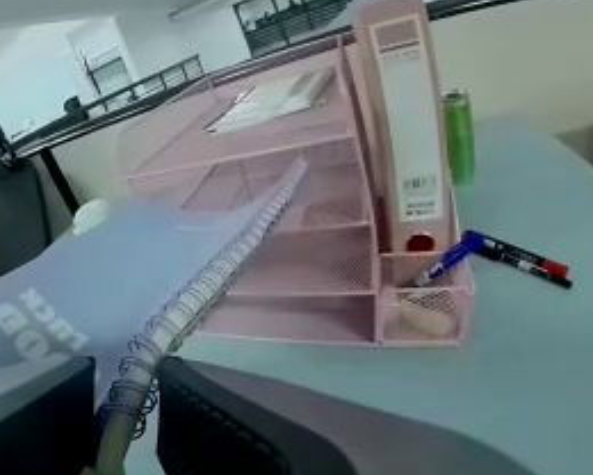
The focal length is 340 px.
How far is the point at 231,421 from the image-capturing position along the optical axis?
78 mm

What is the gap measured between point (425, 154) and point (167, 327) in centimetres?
29.5

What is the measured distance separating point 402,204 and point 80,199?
98.1cm

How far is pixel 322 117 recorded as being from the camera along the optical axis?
1.119 ft

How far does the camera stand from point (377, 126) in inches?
13.13

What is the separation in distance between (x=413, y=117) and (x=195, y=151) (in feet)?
0.714

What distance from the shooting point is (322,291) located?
14.56 inches

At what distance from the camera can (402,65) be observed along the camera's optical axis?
291 millimetres

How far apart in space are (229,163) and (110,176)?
2.551ft

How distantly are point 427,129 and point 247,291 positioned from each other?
241 mm

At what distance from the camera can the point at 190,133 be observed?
42.1 cm

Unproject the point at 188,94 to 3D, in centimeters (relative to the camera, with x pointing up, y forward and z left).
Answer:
(21.3, 46.7, 14.8)

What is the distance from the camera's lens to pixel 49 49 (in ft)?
12.278

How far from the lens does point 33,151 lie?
0.830 m

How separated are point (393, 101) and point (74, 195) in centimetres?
101.1

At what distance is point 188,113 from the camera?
1.518 ft

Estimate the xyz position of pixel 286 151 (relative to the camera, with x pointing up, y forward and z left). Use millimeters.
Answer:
(70, 289, 6)

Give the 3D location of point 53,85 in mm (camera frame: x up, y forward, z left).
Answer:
(2325, 3899, 3478)
